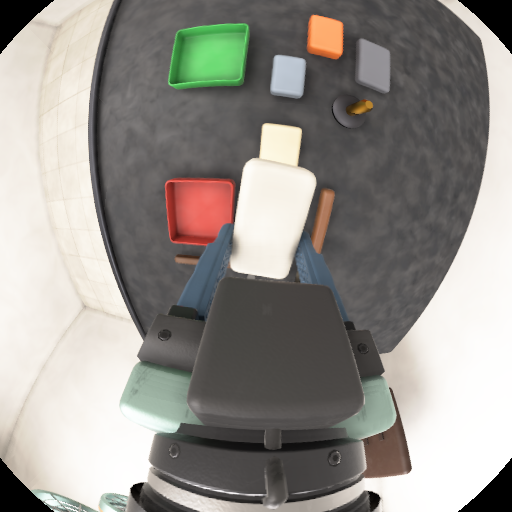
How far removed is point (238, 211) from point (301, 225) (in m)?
0.045

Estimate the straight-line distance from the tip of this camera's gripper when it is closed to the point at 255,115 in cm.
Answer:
25.9

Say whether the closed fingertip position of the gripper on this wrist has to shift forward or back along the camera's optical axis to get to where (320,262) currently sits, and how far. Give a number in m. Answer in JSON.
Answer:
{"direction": "back", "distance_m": 0.046}

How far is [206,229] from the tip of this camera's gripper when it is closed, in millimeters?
262

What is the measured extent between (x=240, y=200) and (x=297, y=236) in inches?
1.86

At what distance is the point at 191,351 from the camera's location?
5.2 centimetres

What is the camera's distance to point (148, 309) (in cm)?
55.3

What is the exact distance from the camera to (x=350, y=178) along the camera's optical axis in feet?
1.097

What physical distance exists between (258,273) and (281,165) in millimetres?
83

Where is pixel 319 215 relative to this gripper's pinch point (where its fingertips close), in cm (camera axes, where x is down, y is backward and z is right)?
(-6.0, -18.9, 11.4)

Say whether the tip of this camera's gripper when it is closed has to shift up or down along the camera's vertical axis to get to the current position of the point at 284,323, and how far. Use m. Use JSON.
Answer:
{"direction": "down", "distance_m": 0.032}

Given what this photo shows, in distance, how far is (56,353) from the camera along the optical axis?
1148 mm

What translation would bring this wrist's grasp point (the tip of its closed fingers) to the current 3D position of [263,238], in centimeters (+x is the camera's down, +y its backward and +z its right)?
(0.5, 2.9, -0.2)

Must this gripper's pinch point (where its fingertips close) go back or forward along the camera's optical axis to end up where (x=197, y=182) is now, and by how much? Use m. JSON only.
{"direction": "forward", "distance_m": 0.183}

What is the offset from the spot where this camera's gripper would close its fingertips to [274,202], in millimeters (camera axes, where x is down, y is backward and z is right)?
(-17, 43, 4)

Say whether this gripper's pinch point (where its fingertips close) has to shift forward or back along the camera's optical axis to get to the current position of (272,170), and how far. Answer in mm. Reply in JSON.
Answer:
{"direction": "back", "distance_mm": 53}

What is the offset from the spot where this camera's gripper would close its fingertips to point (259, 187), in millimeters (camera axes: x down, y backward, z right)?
(-26, 48, -6)

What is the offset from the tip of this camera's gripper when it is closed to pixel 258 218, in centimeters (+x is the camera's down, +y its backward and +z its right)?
(-0.8, 3.6, -0.6)

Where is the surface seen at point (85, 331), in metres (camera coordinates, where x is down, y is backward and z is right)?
(0.864, -1.529, -1.950)

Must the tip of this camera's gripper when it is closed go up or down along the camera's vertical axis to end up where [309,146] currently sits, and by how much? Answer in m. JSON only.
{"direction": "up", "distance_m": 0.182}
